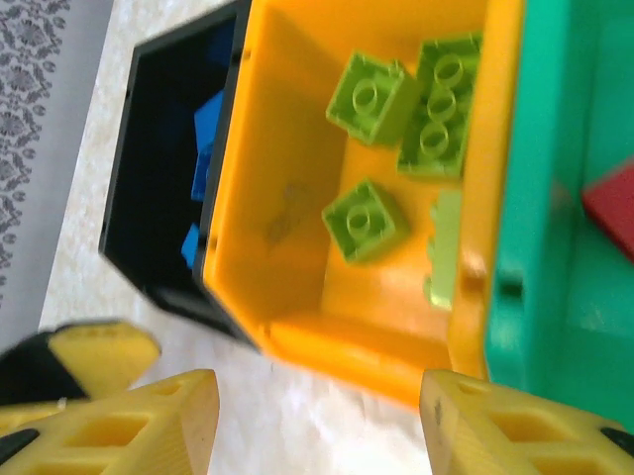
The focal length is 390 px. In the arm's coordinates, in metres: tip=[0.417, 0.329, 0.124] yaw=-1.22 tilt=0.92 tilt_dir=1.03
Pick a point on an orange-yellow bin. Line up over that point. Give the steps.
Orange-yellow bin: at (360, 324)
Going straight down, the gripper lands at: (470, 358)
Gap right in the picture ≈ -0.054 m
Gap up in the picture ≈ 0.016 m
Picture right, in the arm's axes = (cos(yaw), sin(yaw)) = (cos(-1.22), sin(-1.22)) = (0.344, -0.939)
Picture up, in the arm's axes = (-sin(yaw), cos(yaw)) = (0.939, 0.344)
Move = gap right × picture right + gap up × picture up = -0.054 × (0.344, -0.939) + 0.016 × (0.939, 0.344) = (-0.004, 0.056) m
Target = tip + move = (0.417, 0.329) + (-0.004, 0.056) = (0.413, 0.385) m
Length of the move = √((-0.004)² + 0.056²) = 0.056 m
Lined up already (within 0.02 m)? 0.056 ≥ 0.02, so no
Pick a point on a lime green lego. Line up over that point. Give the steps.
Lime green lego: at (367, 223)
Going straight down, the gripper lands at: (470, 358)
Gap right in the picture ≈ -0.040 m
Gap up in the picture ≈ 0.067 m
Picture right, in the arm's axes = (cos(yaw), sin(yaw)) = (cos(-1.22), sin(-1.22)) = (0.344, -0.939)
Picture up, in the arm's axes = (-sin(yaw), cos(yaw)) = (0.939, 0.344)
Move = gap right × picture right + gap up × picture up = -0.040 × (0.344, -0.939) + 0.067 × (0.939, 0.344) = (0.049, 0.061) m
Target = tip + move = (0.417, 0.329) + (0.049, 0.061) = (0.466, 0.390) m
Length of the move = √(0.049² + 0.061²) = 0.078 m
Lined up already (within 0.02 m)? 0.078 ≥ 0.02, so no
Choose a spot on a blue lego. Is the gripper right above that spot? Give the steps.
Blue lego: at (188, 241)
Going straight down, the gripper lands at: (470, 358)
Gap right in the picture ≈ -0.148 m
Gap up in the picture ≈ 0.067 m
Picture right, in the arm's axes = (cos(yaw), sin(yaw)) = (cos(-1.22), sin(-1.22)) = (0.344, -0.939)
Picture up, in the arm's axes = (-sin(yaw), cos(yaw)) = (0.939, 0.344)
Move = gap right × picture right + gap up × picture up = -0.148 × (0.344, -0.939) + 0.067 × (0.939, 0.344) = (0.012, 0.162) m
Target = tip + move = (0.417, 0.329) + (0.012, 0.162) = (0.429, 0.491) m
Length of the move = √(0.012² + 0.162²) = 0.162 m
Lined up (within 0.02 m)? 0.162 ≥ 0.02, so no
